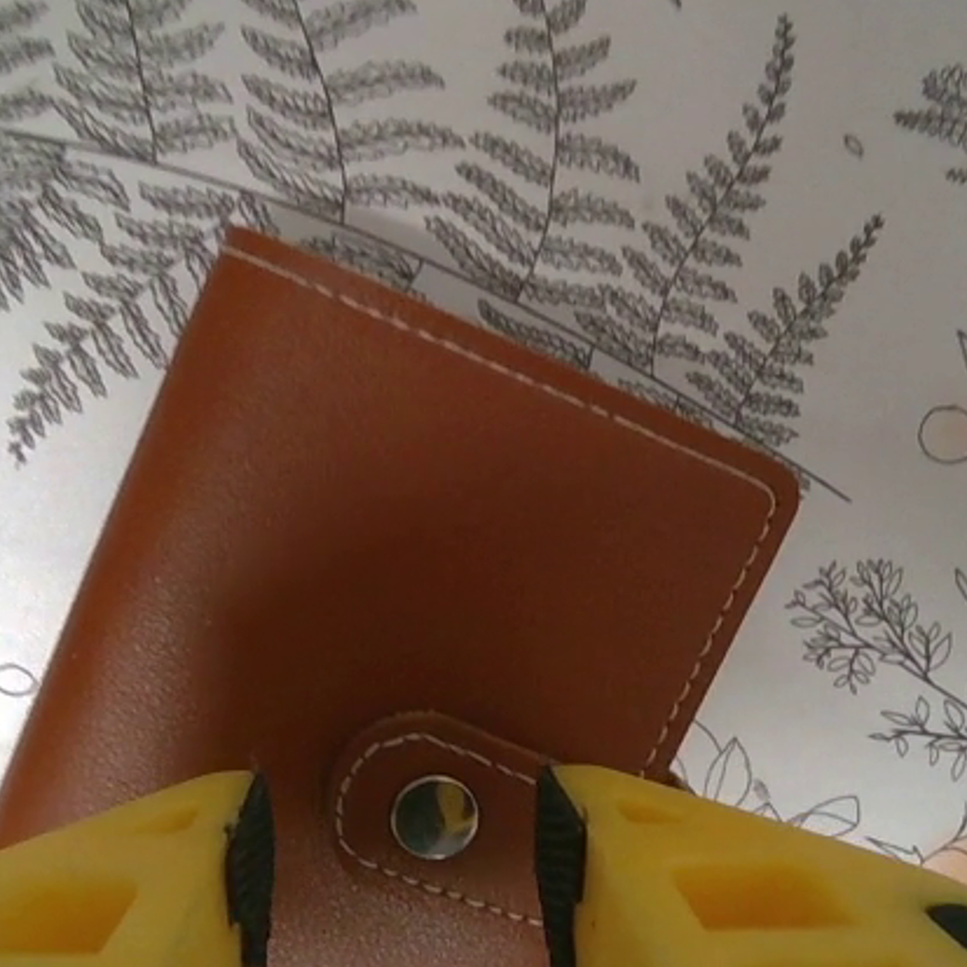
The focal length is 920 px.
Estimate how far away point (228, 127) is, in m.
0.116
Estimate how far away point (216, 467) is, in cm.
10.4
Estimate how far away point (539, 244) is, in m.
0.119
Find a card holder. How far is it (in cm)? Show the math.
Position in the image: (401, 556)
Edge pixels: (276, 906), (522, 347)
Apparent size = sqrt((522 - 276)^2 + (906 - 347)^2) = 611 px
Actual size ≈ 7.2 cm
Distance from the camera = focal length * actual size / apparent size = 920 * 7.2 / 611 = 10.8 cm
